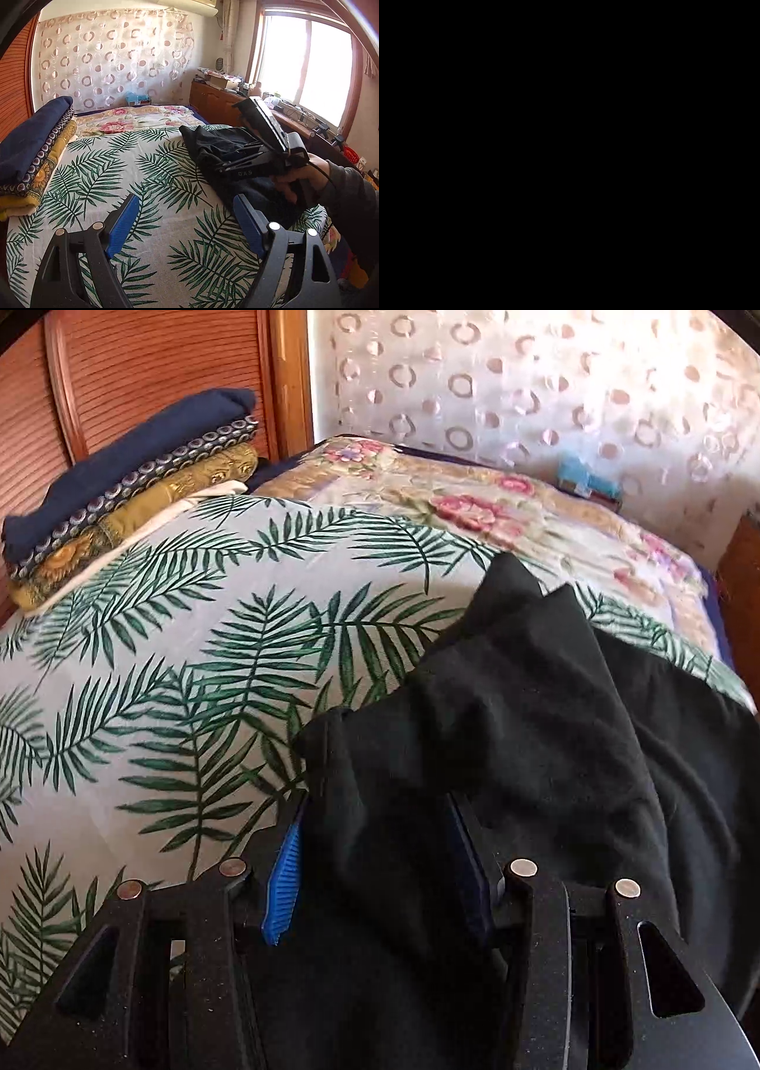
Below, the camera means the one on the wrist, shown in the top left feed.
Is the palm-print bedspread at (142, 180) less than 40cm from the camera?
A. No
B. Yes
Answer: B.
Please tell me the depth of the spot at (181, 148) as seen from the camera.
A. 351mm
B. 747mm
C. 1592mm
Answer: A.
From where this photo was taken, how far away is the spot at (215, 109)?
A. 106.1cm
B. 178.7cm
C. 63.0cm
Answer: B.
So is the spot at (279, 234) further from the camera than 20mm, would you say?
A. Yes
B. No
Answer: A.
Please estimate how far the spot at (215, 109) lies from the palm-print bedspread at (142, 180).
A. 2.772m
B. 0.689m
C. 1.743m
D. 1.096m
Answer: C.
